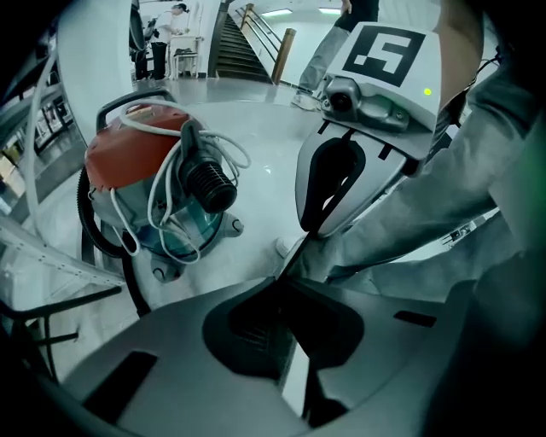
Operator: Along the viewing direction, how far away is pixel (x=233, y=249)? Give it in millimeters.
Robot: 451
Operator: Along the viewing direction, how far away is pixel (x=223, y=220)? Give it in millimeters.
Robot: 412
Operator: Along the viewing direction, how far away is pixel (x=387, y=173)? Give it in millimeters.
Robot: 72
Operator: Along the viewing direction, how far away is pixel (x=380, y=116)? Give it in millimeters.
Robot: 64
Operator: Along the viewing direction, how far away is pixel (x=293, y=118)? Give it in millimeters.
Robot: 932
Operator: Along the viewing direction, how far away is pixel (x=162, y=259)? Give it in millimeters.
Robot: 293
